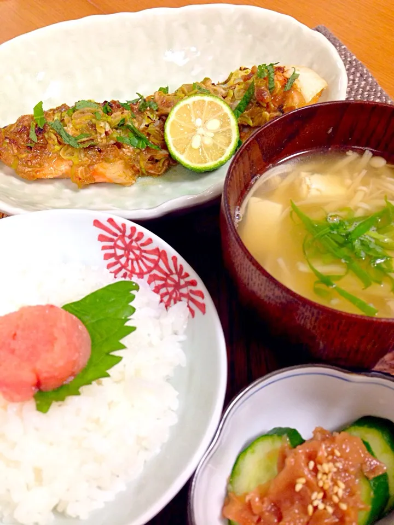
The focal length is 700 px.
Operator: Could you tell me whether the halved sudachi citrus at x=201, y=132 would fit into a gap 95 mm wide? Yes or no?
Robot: Yes
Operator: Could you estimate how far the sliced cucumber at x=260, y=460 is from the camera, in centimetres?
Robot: 25.5
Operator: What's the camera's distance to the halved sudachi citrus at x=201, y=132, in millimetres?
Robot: 354
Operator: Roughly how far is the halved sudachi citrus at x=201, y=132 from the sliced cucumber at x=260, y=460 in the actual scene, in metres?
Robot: 0.170
